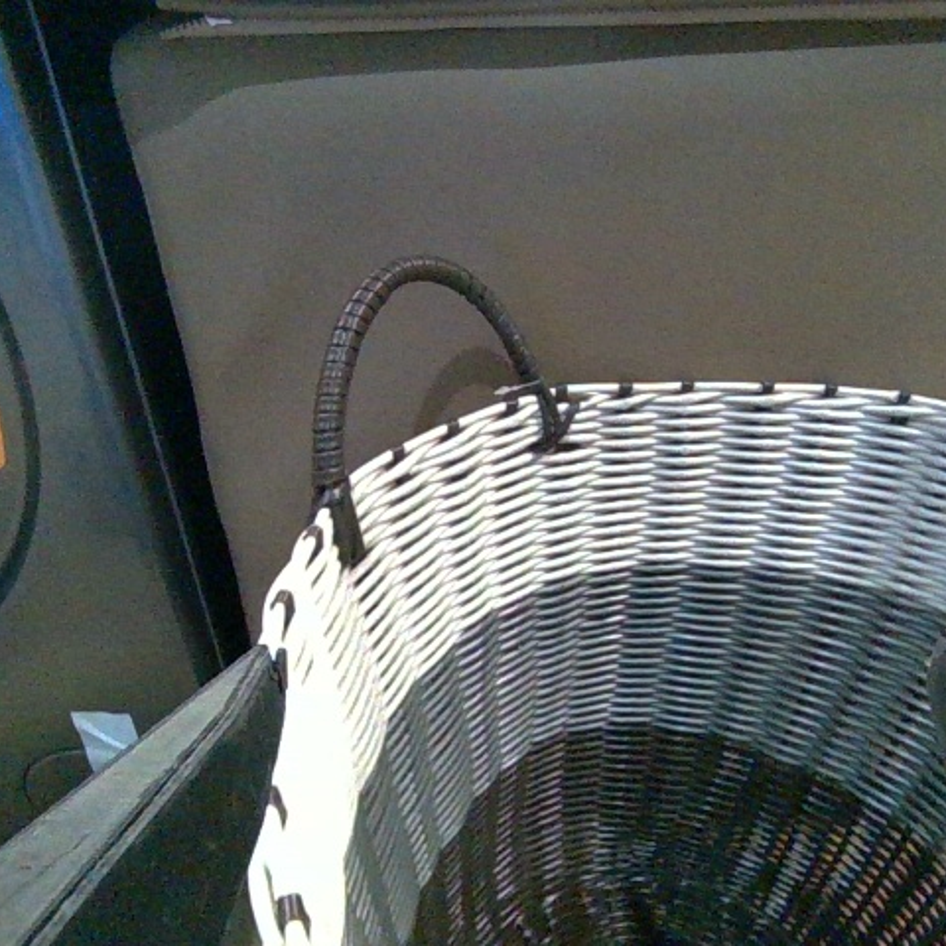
the woven basket @ 608,635 lateral side - Right.
measured depth of the woven basket @ 608,635 - 0.417 meters.
